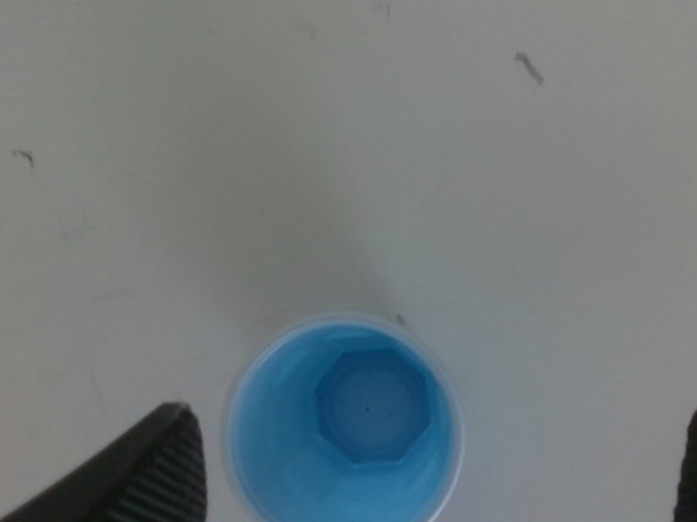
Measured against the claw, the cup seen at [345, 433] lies left.
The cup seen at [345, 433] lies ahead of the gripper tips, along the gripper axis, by 17.1 cm.
